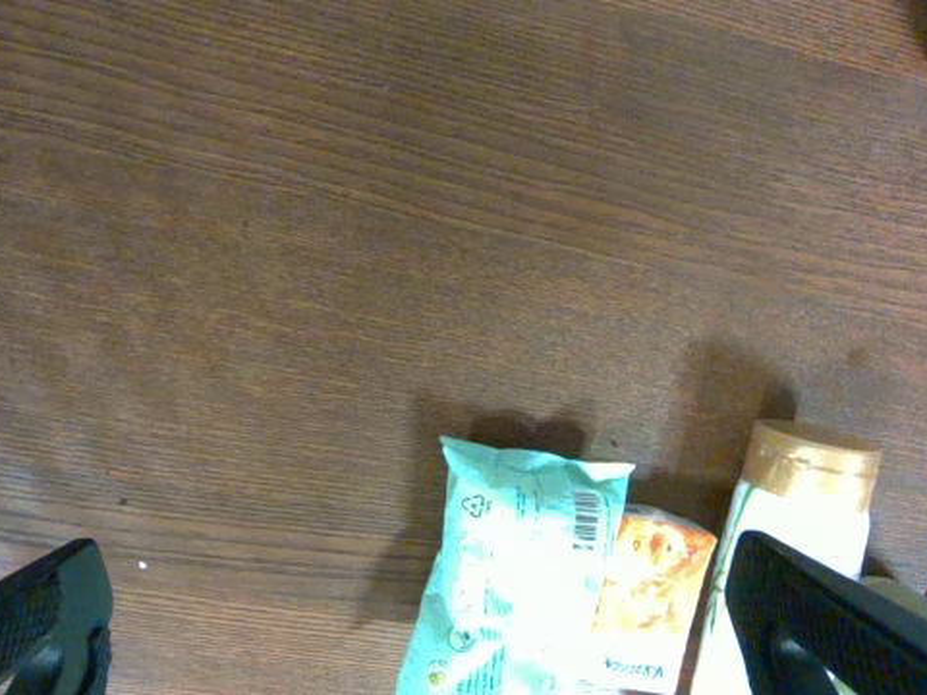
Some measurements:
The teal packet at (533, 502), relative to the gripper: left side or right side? right
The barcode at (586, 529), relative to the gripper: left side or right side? right
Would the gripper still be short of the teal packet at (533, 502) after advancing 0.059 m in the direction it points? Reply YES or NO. YES
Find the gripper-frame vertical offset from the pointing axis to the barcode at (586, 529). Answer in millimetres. 102 mm down
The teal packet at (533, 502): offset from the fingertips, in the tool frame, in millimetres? 44 mm right, 91 mm down and 125 mm forward
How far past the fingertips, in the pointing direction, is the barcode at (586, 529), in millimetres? 122 mm
